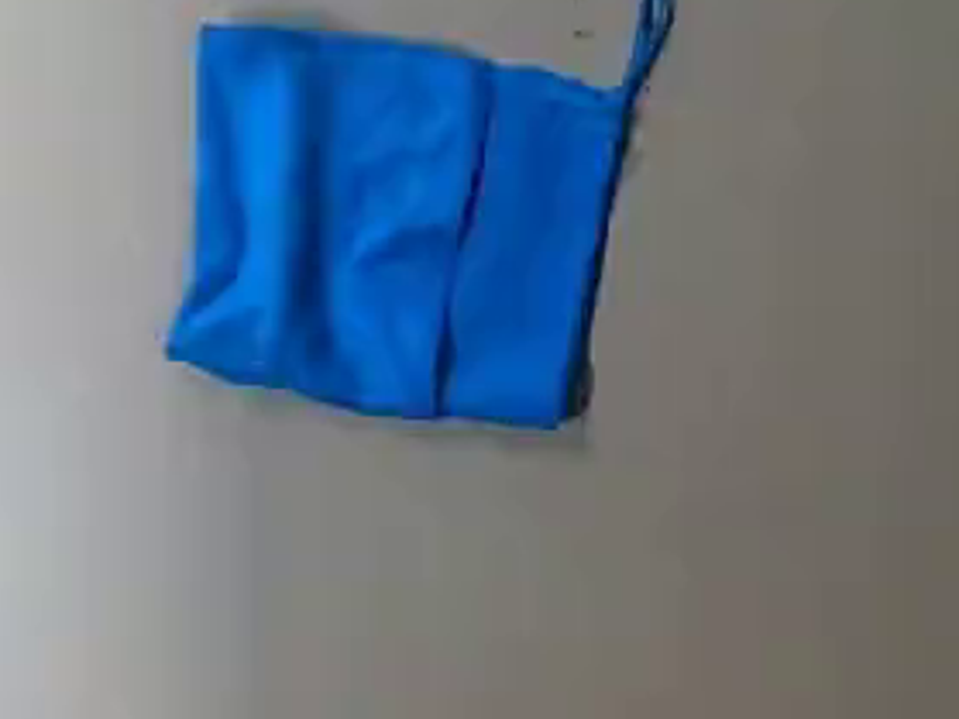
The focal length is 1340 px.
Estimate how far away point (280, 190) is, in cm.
54.3
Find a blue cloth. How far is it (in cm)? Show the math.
Pixel: (403, 201)
Edges: (198, 165), (611, 208)
Apparent size = √((611 - 198)² + (208 - 165)²) = 415 px
Physical size ≈ 17.1 cm
Depth = focal length · physical size / apparent size = 1340 · 17.1 / 415 = 55.2 cm
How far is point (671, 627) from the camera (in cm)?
58.5
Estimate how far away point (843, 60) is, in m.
0.541
